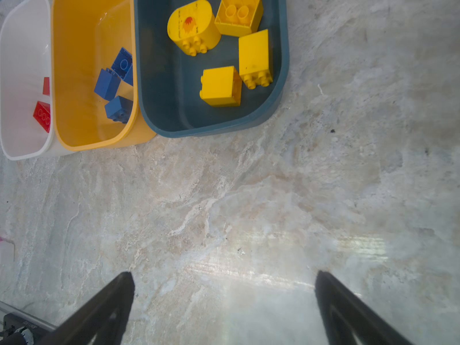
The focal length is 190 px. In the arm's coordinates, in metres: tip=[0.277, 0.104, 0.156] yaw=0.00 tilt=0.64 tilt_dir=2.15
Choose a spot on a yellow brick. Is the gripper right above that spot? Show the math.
Yellow brick: pixel (220, 80)
Spot straight below the gripper: (269, 224)
Gap right in the picture ~ -0.045 m
Gap up in the picture ~ 0.152 m
Picture right, in the arm's axes = (cos(yaw), sin(yaw)) = (cos(0.00), sin(0.00)) = (1.000, 0.000)
Picture up, in the arm's axes = (-sin(yaw), cos(yaw)) = (0.000, 1.000)
Move = gap right * picture right + gap up * picture up = -0.045 * (1.000, 0.000) + 0.152 * (0.000, 1.000) = (-0.045, 0.152) m
Goal = tip + move = (0.277, 0.104) + (-0.045, 0.152) = (0.232, 0.256) m
Distance to move = sqrt((-0.045)**2 + 0.152**2) = 0.159 m
Lined up (within 0.02 m)? 0.159 >= 0.02, so no
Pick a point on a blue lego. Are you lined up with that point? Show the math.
Blue lego: pixel (119, 107)
Spot straight below the gripper: (269, 224)
Gap right in the picture ~ -0.200 m
Gap up in the picture ~ 0.146 m
Picture right, in the arm's axes = (cos(yaw), sin(yaw)) = (cos(0.00), sin(0.00)) = (1.000, 0.000)
Picture up, in the arm's axes = (-sin(yaw), cos(yaw)) = (0.000, 1.000)
Move = gap right * picture right + gap up * picture up = -0.200 * (1.000, 0.000) + 0.146 * (0.000, 1.000) = (-0.200, 0.146) m
Goal = tip + move = (0.277, 0.104) + (-0.200, 0.146) = (0.077, 0.250) m
Distance to move = sqrt((-0.200)**2 + 0.146**2) = 0.248 m
Lined up (within 0.02 m)? 0.248 >= 0.02, so no
